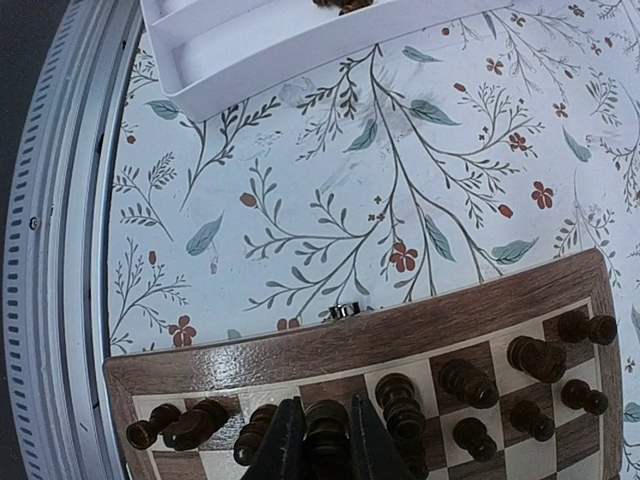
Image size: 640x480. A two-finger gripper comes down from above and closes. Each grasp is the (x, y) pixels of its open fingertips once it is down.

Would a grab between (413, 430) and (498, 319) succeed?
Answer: No

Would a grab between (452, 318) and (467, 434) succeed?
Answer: Yes

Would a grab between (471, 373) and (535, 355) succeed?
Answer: No

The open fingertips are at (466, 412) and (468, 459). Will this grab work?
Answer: Yes

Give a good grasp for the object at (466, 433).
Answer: [[467, 459], [472, 411]]

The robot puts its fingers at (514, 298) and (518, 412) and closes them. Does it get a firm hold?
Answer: Yes

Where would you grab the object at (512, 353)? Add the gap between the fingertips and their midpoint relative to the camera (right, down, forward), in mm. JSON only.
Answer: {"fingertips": [[503, 319], [538, 394]], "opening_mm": 43, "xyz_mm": [91, 55, 130]}

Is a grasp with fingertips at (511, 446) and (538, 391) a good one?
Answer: Yes

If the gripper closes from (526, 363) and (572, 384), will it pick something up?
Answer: No

